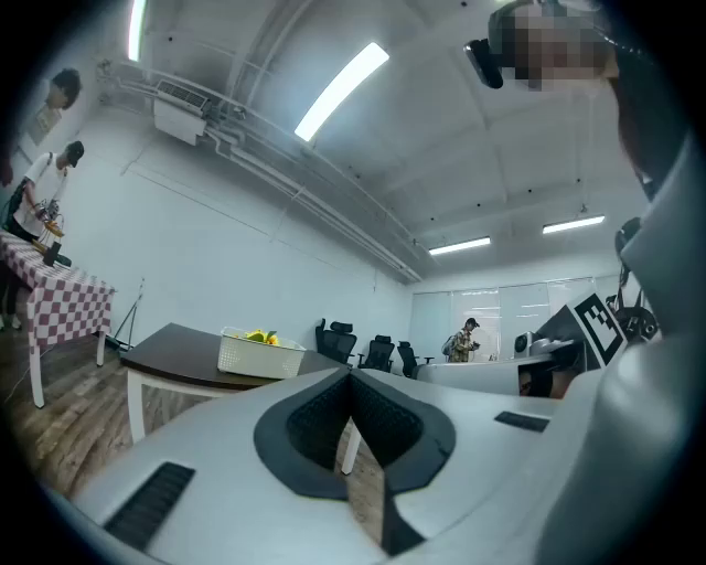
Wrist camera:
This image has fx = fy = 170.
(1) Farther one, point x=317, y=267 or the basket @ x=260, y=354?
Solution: point x=317, y=267
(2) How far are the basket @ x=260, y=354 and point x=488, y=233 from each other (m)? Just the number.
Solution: 4.32
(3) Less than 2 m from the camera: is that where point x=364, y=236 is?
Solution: nope
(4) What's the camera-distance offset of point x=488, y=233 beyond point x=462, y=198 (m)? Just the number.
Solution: 0.41
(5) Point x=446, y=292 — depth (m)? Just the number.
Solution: 3.62
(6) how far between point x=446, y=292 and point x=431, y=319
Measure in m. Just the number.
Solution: 0.71
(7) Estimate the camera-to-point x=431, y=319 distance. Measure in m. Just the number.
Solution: 3.68
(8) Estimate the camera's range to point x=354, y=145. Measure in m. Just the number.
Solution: 2.14
